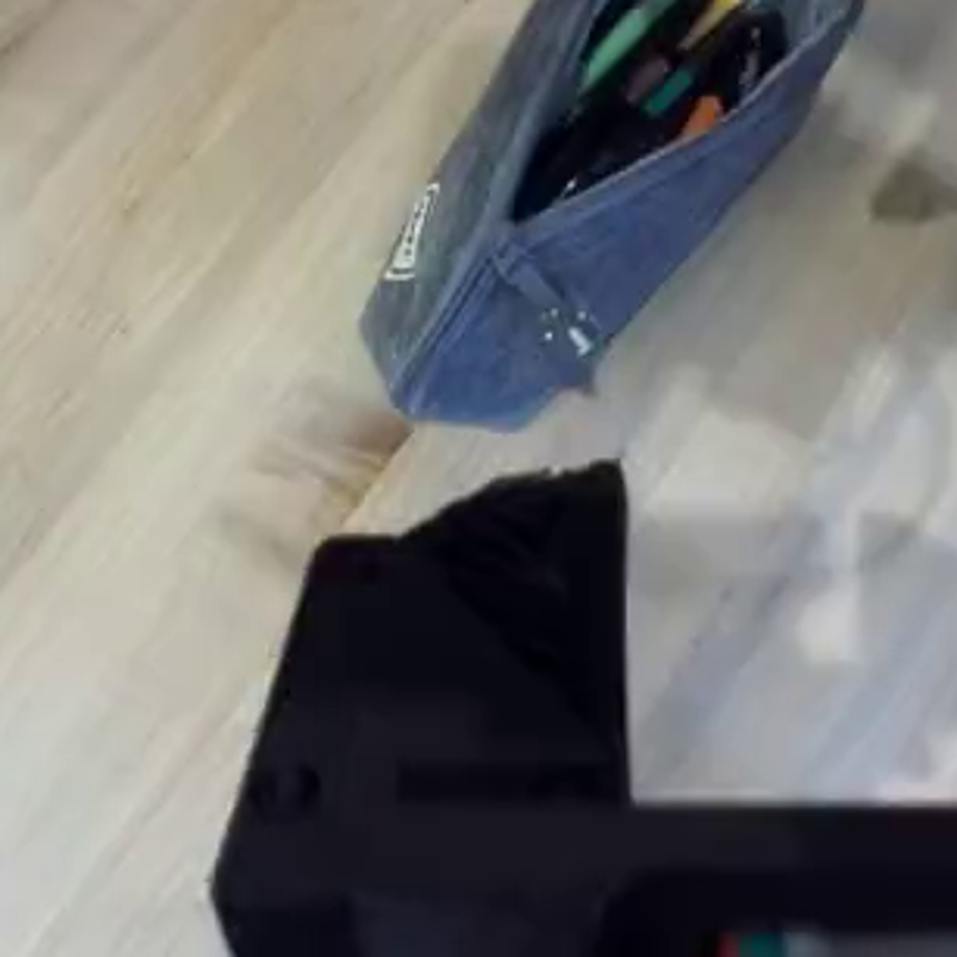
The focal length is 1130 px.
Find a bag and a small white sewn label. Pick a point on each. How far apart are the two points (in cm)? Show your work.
Bag: pixel (503, 300), depth ~ 37.8 cm
Small white sewn label: pixel (400, 272), depth ~ 41.3 cm
Difference across the image ~ 4.4 cm
Depth difference = 41.3 - 37.8 = 3.5 cm
Straight-line distance = sqrt(difference across the image**2 + depth difference**2) = sqrt(4.4**2 + 3.5**2) = 5.6 cm
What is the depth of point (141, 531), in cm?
43.5
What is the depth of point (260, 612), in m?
0.43
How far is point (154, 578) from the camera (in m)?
0.43
